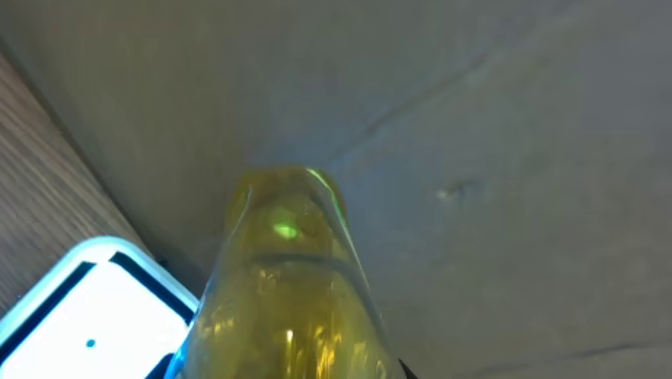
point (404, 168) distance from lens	0.224 metres
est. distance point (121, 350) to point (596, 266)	0.213 metres
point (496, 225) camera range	0.213 metres
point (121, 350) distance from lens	0.214 metres
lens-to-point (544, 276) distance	0.212 metres
